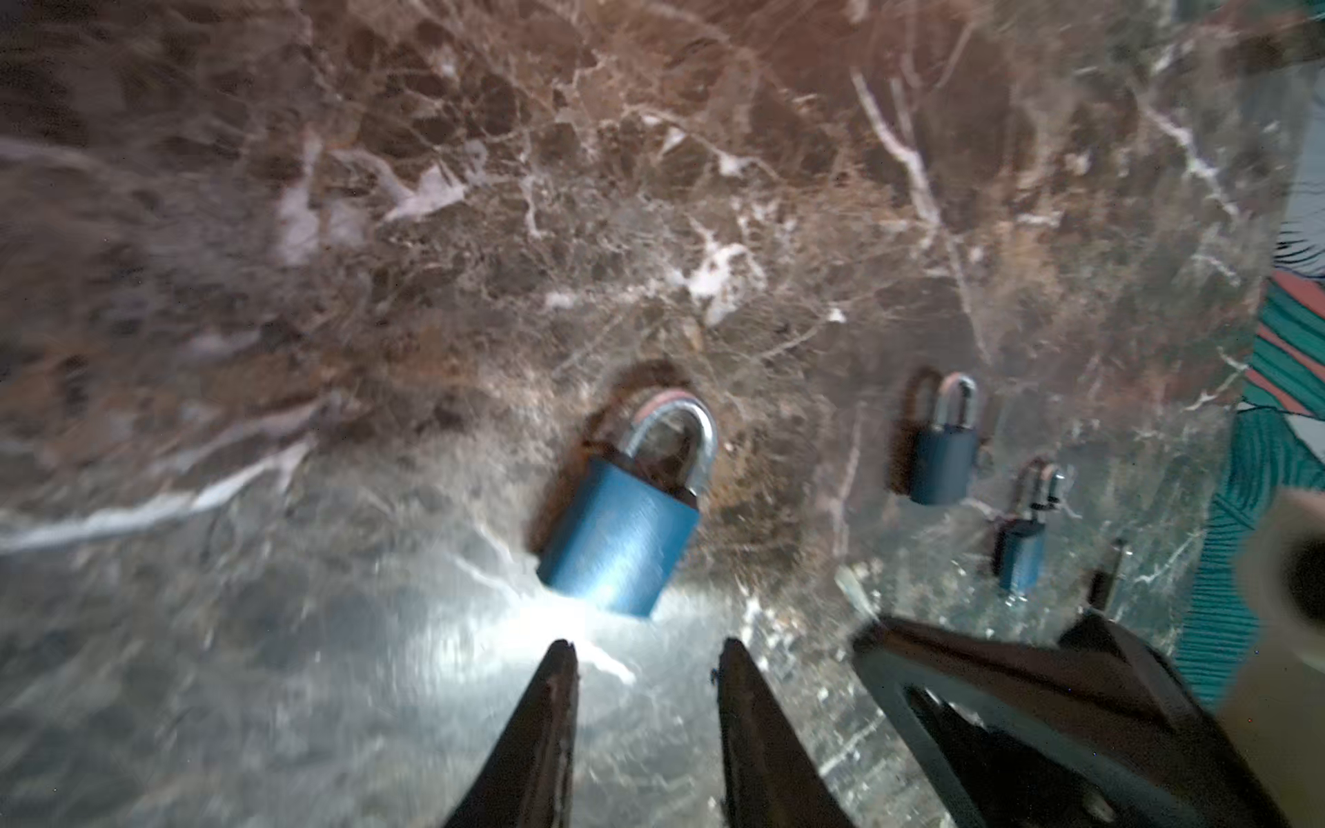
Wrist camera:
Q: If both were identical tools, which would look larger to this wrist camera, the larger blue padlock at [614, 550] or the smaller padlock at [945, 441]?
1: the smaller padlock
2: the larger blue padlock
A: 2
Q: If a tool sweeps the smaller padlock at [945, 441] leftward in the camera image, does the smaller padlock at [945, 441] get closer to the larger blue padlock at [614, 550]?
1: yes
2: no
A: 1
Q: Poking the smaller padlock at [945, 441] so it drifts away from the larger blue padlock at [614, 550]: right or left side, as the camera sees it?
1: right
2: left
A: 2
